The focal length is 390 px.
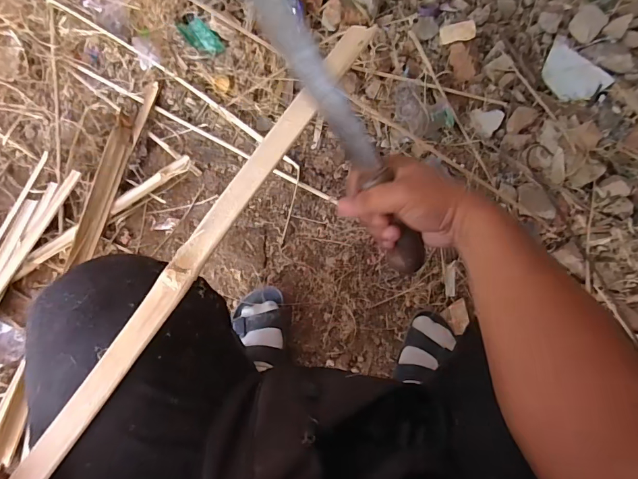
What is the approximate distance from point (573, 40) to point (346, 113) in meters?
0.976

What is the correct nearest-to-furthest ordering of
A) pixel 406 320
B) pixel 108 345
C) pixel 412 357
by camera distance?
pixel 108 345, pixel 412 357, pixel 406 320

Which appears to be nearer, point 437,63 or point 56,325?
point 56,325

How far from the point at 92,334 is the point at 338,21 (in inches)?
33.09

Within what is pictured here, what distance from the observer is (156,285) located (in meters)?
0.337

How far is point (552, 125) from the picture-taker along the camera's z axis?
2.738 feet

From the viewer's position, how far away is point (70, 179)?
81.8cm

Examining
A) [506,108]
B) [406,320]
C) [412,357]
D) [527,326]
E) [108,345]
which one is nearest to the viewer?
[527,326]

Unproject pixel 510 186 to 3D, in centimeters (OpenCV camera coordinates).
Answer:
(42.8, -11.7, 83.1)

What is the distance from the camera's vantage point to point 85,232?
800 millimetres

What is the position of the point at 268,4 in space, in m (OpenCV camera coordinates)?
(-0.114, -0.551, 0.928)

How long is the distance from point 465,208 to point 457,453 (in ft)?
0.714

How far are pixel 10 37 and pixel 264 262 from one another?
0.772 metres

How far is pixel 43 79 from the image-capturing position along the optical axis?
3.089ft

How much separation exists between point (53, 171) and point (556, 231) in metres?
1.100

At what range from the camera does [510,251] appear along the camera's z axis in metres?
0.299

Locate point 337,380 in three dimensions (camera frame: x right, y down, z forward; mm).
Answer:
(18, 131, 353)

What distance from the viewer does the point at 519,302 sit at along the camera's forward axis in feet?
0.949

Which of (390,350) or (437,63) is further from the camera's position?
(437,63)

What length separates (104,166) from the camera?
823mm

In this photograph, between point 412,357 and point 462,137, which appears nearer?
point 412,357

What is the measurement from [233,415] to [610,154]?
94.0 centimetres

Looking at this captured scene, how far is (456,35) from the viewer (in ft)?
2.856
